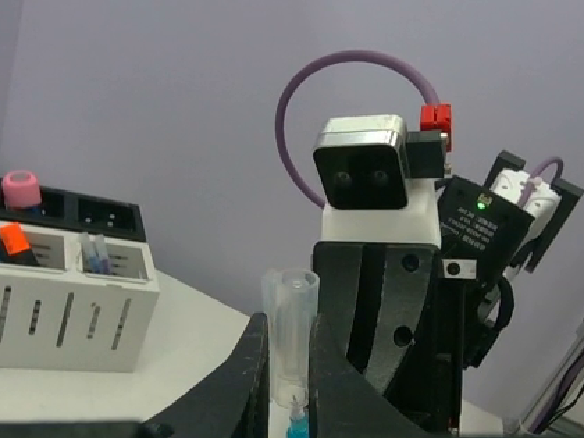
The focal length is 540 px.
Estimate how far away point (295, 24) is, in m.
0.784
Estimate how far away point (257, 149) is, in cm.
85.7
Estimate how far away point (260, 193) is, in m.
0.880
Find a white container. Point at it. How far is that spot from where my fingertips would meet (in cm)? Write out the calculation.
Where the fingertips would meet: pixel (288, 349), depth ≈ 14.8 cm
White container: pixel (54, 314), depth ≈ 59.8 cm
Forward = object depth - fingertip depth = 59.8 - 14.8 = 45.0 cm
Right of the fingertips ≈ -28.4 cm
Down from the fingertips ≈ 3.6 cm
Straight-line distance = sqrt(forward^2 + right^2 + down^2) = sqrt(45.0^2 + (-28.4)^2 + 3.6^2) = 53.3 cm
